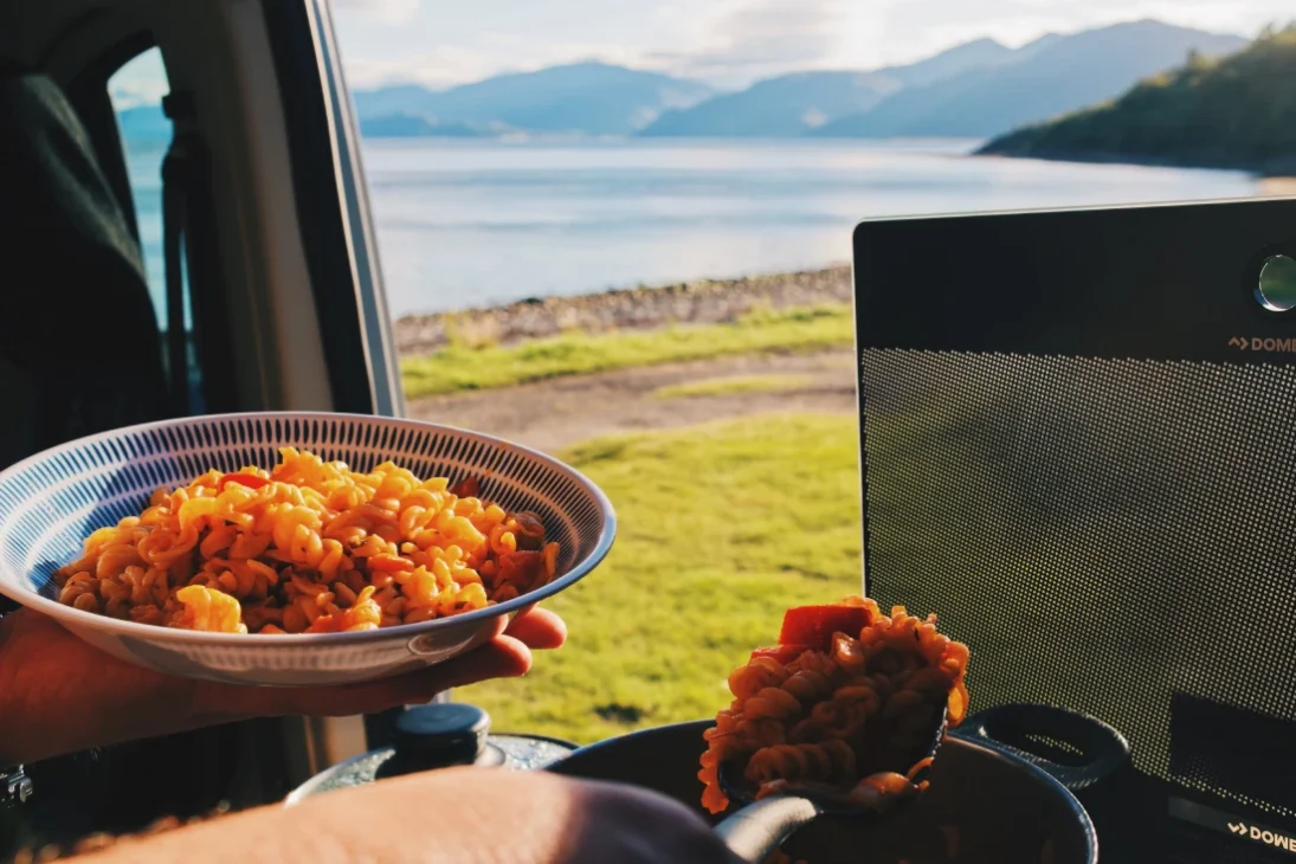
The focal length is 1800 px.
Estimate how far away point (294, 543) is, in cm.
52.7
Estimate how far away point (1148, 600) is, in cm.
51.7
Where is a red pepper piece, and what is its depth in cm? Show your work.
Pixel: (821, 625)
Edges: (779, 632), (870, 617)
Apparent span = √((870 - 779)² + (632 - 617)²) = 92 px
Actual span ≈ 2.6 cm
Depth = focal length · actual span / apparent span = 1800 · 2.6 / 92 = 50.9 cm
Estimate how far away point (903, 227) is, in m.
0.53
